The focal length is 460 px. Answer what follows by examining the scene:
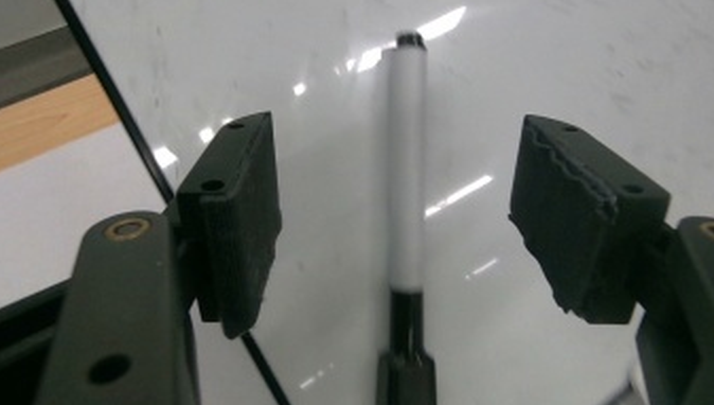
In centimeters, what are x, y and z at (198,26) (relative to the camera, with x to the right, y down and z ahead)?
(-4.4, -4.8, 12.6)

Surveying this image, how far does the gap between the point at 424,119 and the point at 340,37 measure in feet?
0.120

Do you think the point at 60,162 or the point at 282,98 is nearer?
the point at 282,98

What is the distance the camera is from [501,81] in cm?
15.4

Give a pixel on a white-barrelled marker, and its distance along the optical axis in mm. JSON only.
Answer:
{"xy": [407, 183], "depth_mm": 144}

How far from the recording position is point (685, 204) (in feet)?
0.591

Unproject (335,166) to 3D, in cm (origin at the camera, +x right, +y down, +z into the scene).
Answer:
(-0.6, -1.1, 13.8)

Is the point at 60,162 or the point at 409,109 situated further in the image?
the point at 60,162

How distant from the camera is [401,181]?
14.4 centimetres

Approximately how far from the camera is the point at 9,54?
3.825 feet

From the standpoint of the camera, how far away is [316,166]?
0.447 feet

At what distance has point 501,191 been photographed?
15.5 centimetres

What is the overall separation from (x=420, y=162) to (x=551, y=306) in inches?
2.80

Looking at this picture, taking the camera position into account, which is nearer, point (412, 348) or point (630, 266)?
point (630, 266)

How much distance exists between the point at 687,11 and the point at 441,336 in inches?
6.45

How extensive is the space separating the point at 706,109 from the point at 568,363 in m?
0.119

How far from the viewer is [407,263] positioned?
0.144m

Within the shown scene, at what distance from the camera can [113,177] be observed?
29.0 centimetres
